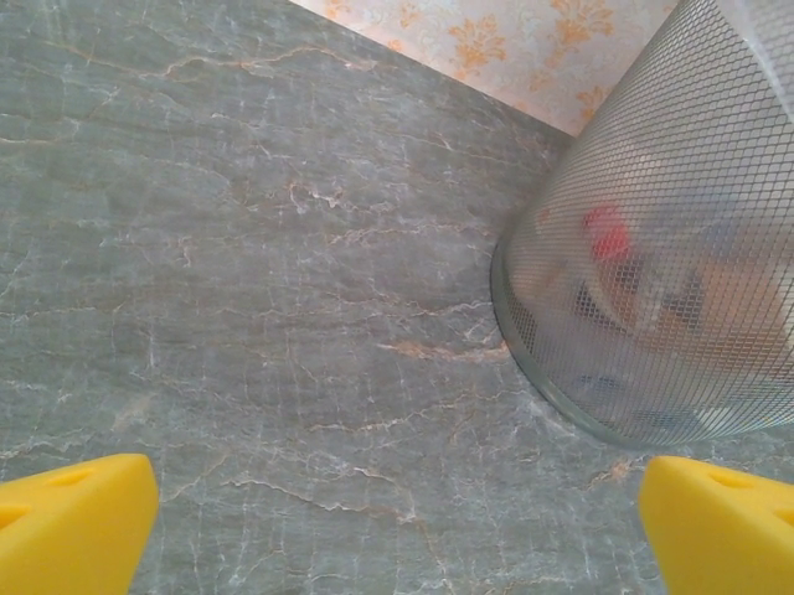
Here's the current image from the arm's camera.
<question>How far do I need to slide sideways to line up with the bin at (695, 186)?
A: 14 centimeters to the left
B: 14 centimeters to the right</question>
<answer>B</answer>
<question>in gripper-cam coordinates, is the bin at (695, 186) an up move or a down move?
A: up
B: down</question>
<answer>A</answer>
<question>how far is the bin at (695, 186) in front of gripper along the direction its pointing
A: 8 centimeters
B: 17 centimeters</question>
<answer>B</answer>
